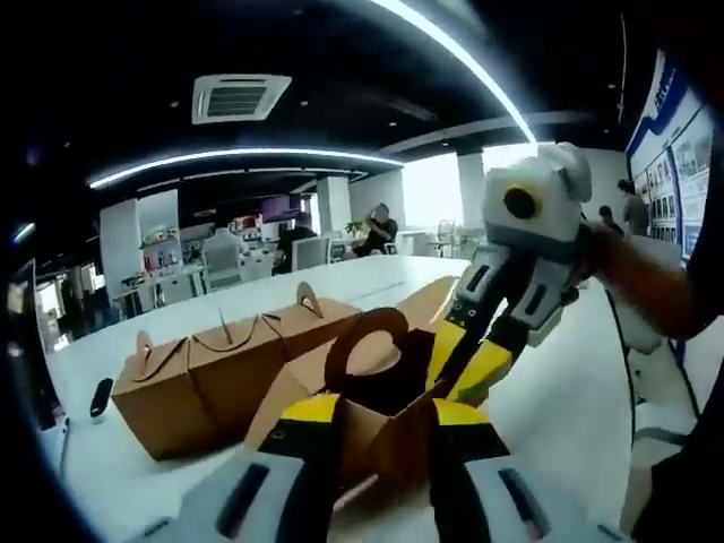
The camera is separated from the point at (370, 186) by 5.39 meters.
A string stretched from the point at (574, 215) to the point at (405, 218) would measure 5.15 meters.
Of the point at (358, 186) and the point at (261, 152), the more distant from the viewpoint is the point at (358, 186).
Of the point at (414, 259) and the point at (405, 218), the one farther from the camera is the point at (405, 218).
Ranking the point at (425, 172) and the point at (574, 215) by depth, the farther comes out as the point at (425, 172).
